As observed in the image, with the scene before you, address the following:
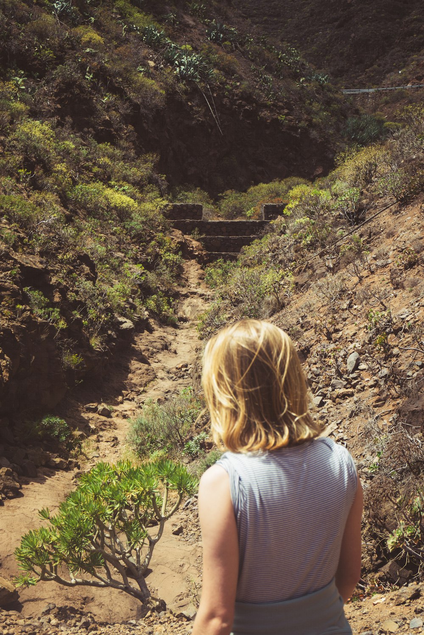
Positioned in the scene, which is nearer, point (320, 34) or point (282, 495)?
point (282, 495)

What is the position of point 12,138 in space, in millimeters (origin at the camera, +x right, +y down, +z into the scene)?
(-4786, -4289, 11258)

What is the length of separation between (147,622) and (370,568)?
1.58m

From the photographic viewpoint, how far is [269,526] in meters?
1.07

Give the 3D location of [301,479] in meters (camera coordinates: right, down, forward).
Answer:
(0.21, 0.39, 1.12)

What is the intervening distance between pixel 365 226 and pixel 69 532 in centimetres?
729

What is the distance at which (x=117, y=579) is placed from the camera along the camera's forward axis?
380cm

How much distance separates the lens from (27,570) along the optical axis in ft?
9.12

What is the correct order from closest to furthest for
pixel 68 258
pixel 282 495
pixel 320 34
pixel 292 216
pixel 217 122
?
pixel 282 495 < pixel 68 258 < pixel 292 216 < pixel 217 122 < pixel 320 34

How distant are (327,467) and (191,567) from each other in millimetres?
3423

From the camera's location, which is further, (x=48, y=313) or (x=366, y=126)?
(x=366, y=126)

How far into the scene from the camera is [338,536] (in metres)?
1.20

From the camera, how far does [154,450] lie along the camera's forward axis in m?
6.23

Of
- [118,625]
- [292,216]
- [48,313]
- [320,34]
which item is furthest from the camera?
[320,34]

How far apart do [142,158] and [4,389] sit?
43.3 feet

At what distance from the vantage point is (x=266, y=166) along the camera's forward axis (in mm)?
20969

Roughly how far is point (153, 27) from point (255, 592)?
80.5ft

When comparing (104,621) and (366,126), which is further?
(366,126)

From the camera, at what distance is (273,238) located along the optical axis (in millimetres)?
11938

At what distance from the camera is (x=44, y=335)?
266 inches

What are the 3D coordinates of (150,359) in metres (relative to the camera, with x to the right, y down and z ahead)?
(-1.23, 0.84, 9.37)

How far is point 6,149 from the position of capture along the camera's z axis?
10719 millimetres

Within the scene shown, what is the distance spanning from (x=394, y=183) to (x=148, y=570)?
7.63m
